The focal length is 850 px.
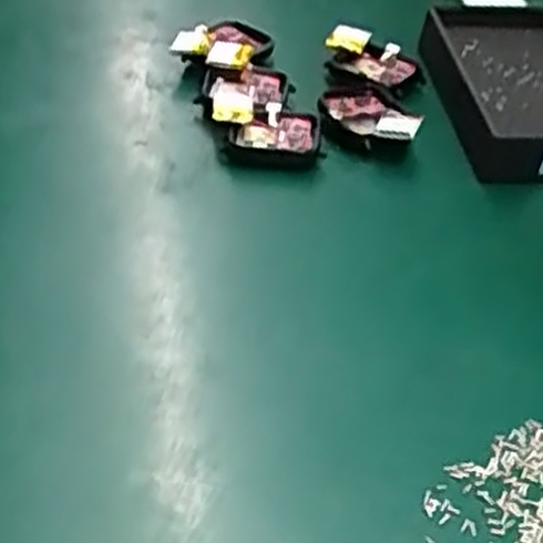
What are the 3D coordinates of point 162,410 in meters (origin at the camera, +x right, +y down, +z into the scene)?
(-0.068, 0.086, 0.520)

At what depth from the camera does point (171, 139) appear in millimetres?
437

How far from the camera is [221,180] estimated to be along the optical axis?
0.422 metres

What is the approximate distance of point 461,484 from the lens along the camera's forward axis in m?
0.279

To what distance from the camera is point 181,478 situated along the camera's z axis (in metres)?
0.530

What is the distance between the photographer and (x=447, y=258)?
0.388 meters

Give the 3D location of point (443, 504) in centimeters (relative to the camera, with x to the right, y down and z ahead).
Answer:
(5.6, 7.5, 27.1)

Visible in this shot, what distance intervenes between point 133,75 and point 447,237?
18.8 cm

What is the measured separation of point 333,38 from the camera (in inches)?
18.84

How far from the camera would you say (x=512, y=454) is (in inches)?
11.44

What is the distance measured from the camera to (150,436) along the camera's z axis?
1.736 feet

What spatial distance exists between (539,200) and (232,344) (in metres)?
0.176

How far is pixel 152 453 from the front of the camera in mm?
533

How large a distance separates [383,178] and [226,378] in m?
0.151

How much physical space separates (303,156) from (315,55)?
0.346ft

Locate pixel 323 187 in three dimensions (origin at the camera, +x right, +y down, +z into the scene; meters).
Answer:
(0.023, -0.037, 0.411)
